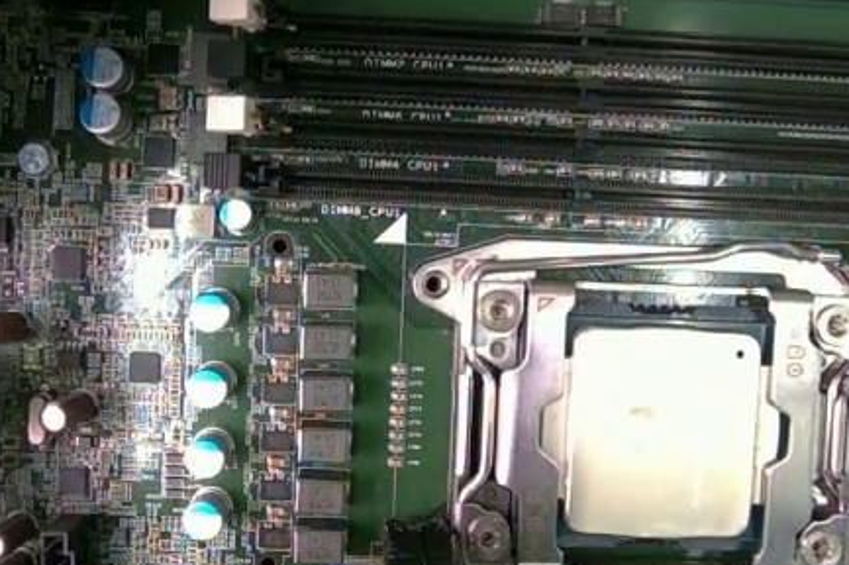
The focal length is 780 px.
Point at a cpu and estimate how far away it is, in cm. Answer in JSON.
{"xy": [669, 434], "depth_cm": 15.7}
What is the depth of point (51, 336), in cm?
16.1
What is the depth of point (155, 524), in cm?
16.3
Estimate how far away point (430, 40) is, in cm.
15.9
